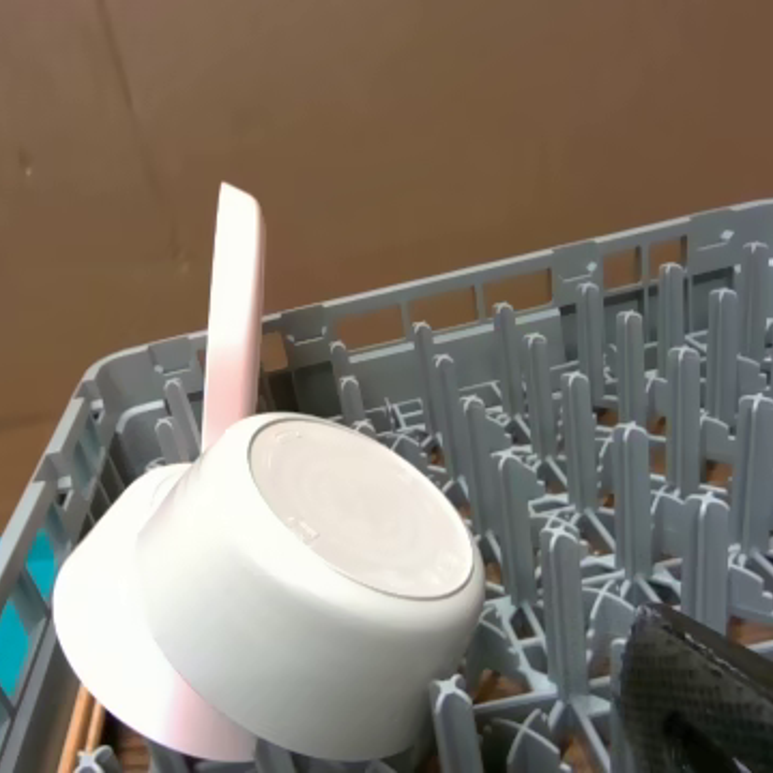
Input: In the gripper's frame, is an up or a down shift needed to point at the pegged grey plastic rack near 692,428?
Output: Down
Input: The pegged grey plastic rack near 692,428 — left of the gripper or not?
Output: No
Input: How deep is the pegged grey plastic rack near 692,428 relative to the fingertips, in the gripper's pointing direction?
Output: Roughly 227 millimetres
